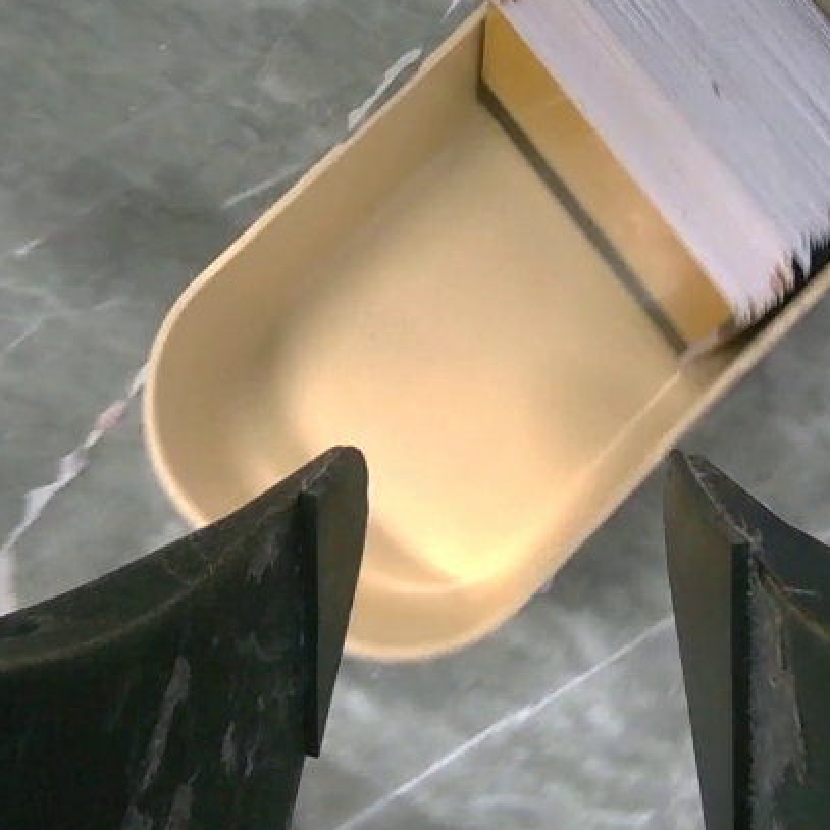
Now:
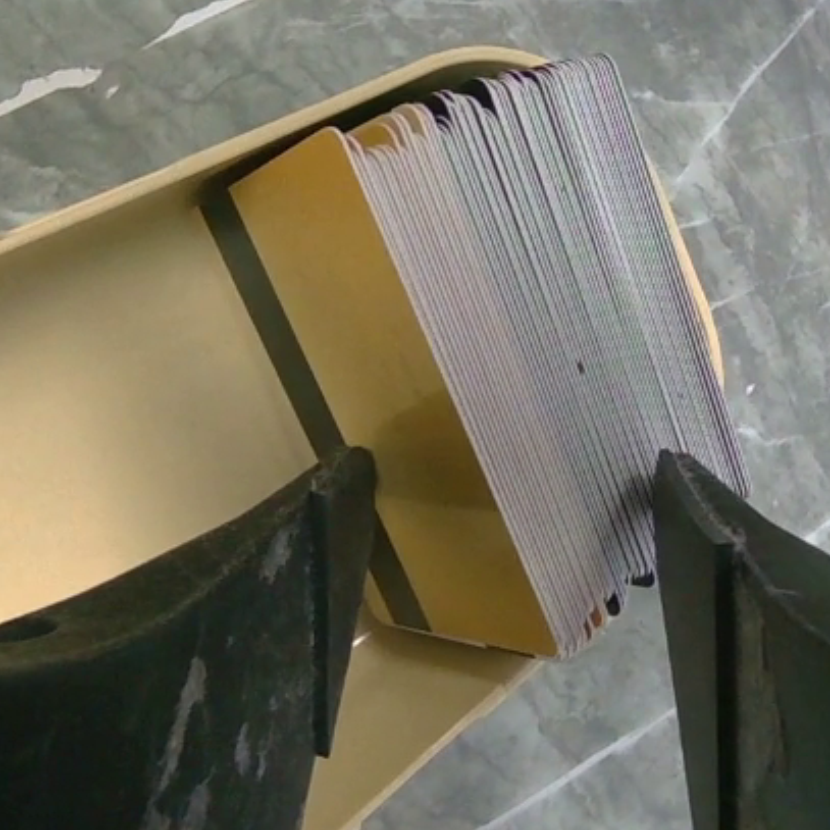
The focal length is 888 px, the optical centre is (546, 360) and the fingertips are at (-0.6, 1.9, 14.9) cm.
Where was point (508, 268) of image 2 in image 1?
[634, 34]
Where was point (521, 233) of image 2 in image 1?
[637, 6]
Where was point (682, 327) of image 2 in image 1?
[798, 19]
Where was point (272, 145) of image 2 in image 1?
[476, 32]
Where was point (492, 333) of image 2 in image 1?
[632, 83]
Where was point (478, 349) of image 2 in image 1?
[623, 99]
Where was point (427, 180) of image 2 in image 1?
out of view
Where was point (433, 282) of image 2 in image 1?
[576, 64]
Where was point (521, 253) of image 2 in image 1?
[641, 20]
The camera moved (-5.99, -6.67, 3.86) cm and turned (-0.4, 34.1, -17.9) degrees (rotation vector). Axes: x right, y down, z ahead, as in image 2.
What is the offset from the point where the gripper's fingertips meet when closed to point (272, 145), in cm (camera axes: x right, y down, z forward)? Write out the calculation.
Match in image 1: (476, 32)
Lens distortion: small
Corrected for the turn = (476, 32) rotated by (0.4, -34.1, 17.9) degrees = (-2, -152)
Disparity in y = -152 - 145 = -297 px
Pixels from centre = -152 - 360 = -512 px
Depth = (focal length · move down - pixels from centre · move ahead) / disparity = (888 · (-6.67) - (-512) · 3.86) / (-297) = (-5922.96 - (-1976.32)) / (-297) = -3946.64 / (-297) = 13.3 cm
Right of the camera = (x - centre x) · depth / focal length = (272 - 546) · 13.3 / 888 = -4.1 cm
Down from the camera = (y - centre y) · depth / focal length = (145 - 360) · 13.3 / 888 = -3.2 cm
Offset = (right, down, depth) - fingertips = (-4.1, -3.2, 13.3) - (-0.6, 1.9, 14.9) = (-3.5, -5.1, -1.6) cm
Is that point where the fingertips would close? no
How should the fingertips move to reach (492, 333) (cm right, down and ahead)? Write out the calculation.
Match in image 1: (632, 83)
Lens distortion: small
Corrected for the turn = (632, 83) rotated by (0.4, -34.1, 17.9) degrees = (171, 3)
Disparity in y = 3 - 333 = -330 px
Pixels from centre = 3 - 360 = -357 px
Depth = (focal length · move down - pixels from centre · move ahead) / disparity = (888 · (-6.67) - (-357) · 3.86) / (-330) = (-5922.96 - (-1378.02)) / (-330) = -4544.94 / (-330) = 13.8 cm
Right of the camera = (x - centre x) · depth / focal length = (492 - 546) · 13.8 / 888 = -0.8 cm
Down from the camera = (y - centre y) · depth / focal length = (333 - 360) · 13.8 / 888 = -0.4 cm
Offset = (right, down, depth) - fingertips = (-0.8, -0.4, 13.8) - (-0.6, 1.9, 14.9) = (-0.2, -2.3, -1.1) cm
Is that point where the fingertips would close? no
